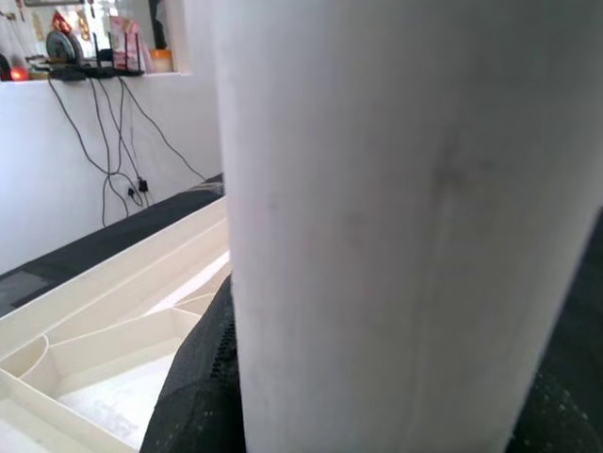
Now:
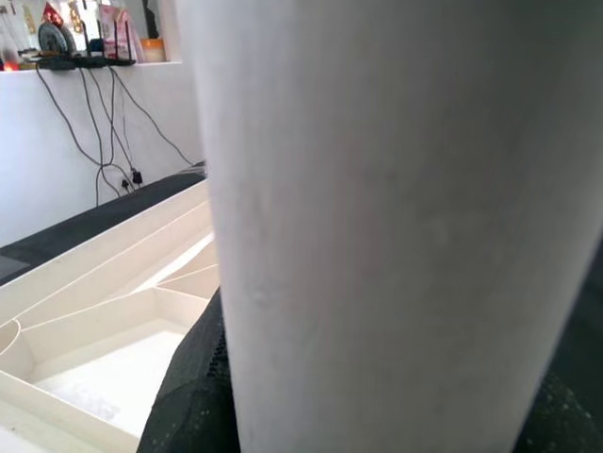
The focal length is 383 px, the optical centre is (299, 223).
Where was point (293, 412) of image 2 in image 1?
out of view
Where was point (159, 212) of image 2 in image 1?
[176, 230]
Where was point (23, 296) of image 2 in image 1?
[49, 313]
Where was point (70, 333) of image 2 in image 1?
[95, 350]
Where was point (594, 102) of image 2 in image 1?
out of view
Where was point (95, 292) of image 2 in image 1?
[117, 309]
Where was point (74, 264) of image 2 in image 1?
[97, 281]
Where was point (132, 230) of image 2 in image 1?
[150, 248]
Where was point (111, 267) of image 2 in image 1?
[131, 284]
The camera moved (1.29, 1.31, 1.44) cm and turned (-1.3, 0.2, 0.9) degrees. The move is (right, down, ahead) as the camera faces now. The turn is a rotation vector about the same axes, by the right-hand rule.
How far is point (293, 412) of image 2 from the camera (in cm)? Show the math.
In image 1: out of view, so can't triangulate
Estimated depth ≈ 6.1 cm
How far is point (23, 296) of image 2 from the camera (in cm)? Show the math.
In image 1: (49, 313)
Lens distortion: small
With the camera's turn undone = (49, 313) rotated by (1.3, -0.2, -0.9) degrees = (50, 308)
Parallax in x = 50 - 23 = 27 px
Pixels from centre = 50 - 299 = -249 px
Depth = (focal length × move right - pixels from centre × move ahead) / parallax = (383 × 1.29 - (-249) × 1.44) / 27 = (494.07 - (-358.56)) / 27 = 852.63 / 27 = 31.6 cm
